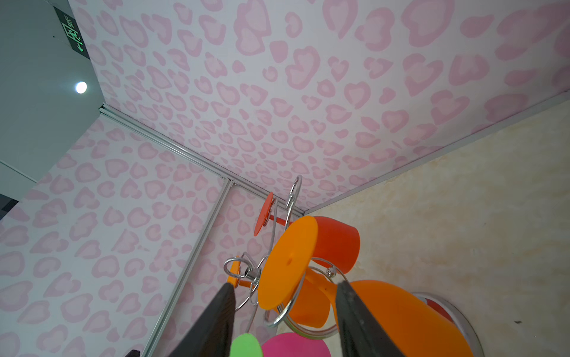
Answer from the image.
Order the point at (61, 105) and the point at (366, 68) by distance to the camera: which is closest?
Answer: The closer one is the point at (366, 68).
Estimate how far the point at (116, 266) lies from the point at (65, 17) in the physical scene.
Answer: Somewhere around 179.5 cm.
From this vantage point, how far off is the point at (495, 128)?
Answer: Roughly 39.9 cm.
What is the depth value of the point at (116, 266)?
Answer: It's about 67.8 cm away.
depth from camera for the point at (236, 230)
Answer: The camera is 88.6 cm from the point at (236, 230).
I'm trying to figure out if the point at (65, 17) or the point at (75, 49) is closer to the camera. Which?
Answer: It's the point at (65, 17).
